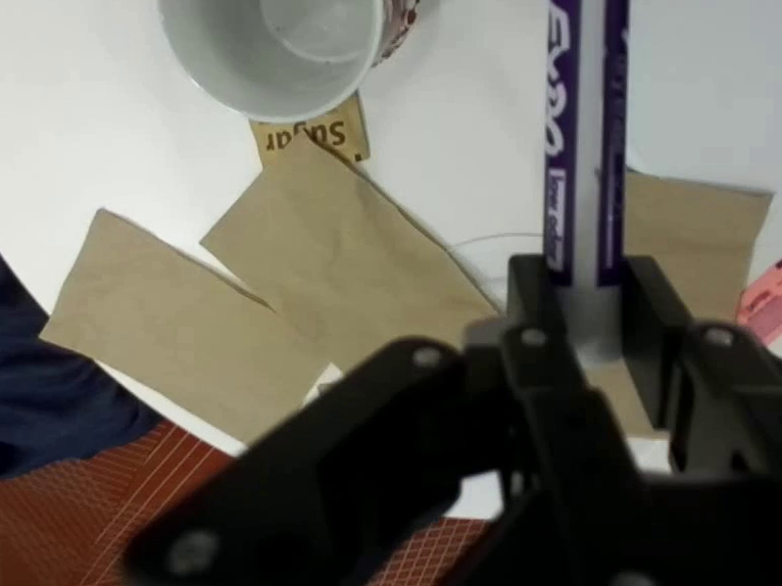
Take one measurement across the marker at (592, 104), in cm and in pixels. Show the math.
Real span ≈ 1.7 cm
Opposite edges: (546, 103), (625, 105)
Apparent span = √((625 - 546)² + (105 - 103)²) = 79 px
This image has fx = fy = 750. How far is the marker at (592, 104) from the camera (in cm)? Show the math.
Depth = focal length × real span / apparent span = 750 × 1.7 / 79 = 16.1 cm
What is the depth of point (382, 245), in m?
0.435
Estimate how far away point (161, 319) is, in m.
0.485
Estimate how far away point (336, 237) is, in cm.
43.7
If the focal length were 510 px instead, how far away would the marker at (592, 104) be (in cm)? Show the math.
Depth = focal length × real span / apparent span = 510 × 1.7 / 79 = 11.0 cm
